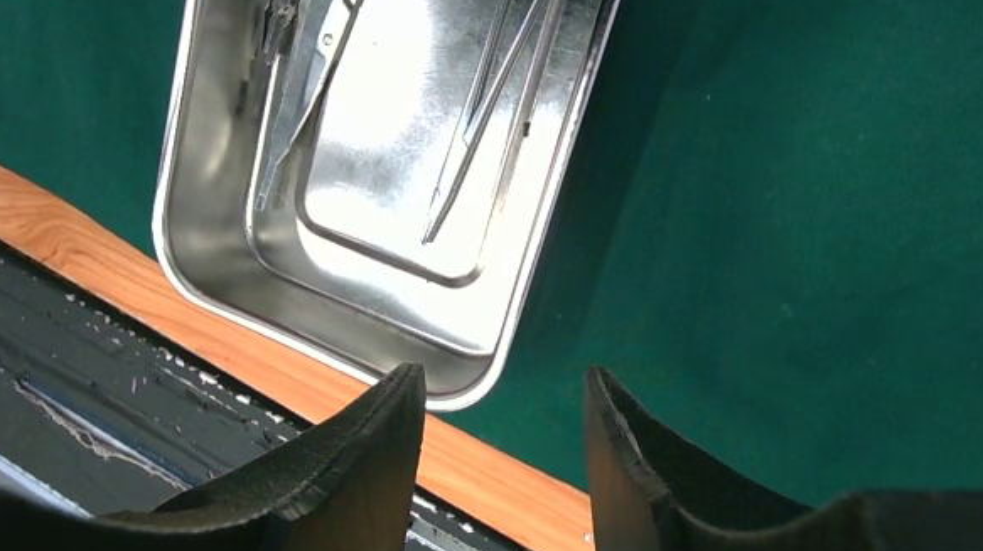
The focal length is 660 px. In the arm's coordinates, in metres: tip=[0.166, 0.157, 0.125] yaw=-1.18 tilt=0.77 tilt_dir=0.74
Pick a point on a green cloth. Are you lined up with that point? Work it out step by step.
Green cloth: pixel (810, 245)
Spot straight below the gripper: (603, 309)
Gap right in the picture ≈ 0.073 m
Gap up in the picture ≈ 0.027 m
Picture right, in the arm's axes = (cos(yaw), sin(yaw)) = (cos(-1.18), sin(-1.18)) = (0.381, -0.925)
Picture up, in the arm's axes = (-sin(yaw), cos(yaw)) = (0.925, 0.381)
Move = gap right * picture right + gap up * picture up = 0.073 * (0.381, -0.925) + 0.027 * (0.925, 0.381) = (0.053, -0.057) m
Goal = tip + move = (0.166, 0.157) + (0.053, -0.057) = (0.219, 0.100) m
Distance to move = sqrt(0.053^2 + (-0.057)^2) = 0.078 m
Lined up (within 0.02 m)? 0.078 >= 0.02, so no
